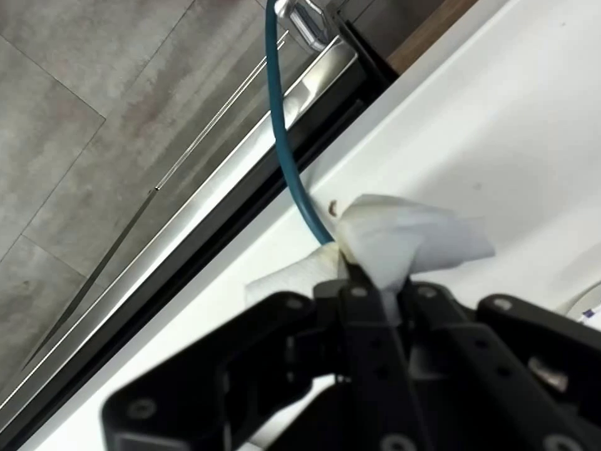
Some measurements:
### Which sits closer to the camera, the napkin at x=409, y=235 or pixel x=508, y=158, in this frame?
napkin at x=409, y=235

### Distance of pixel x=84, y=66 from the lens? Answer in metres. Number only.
1.103

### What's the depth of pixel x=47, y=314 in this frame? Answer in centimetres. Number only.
150.7

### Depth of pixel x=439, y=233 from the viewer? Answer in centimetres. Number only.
16.8

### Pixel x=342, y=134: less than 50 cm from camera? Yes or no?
Yes.

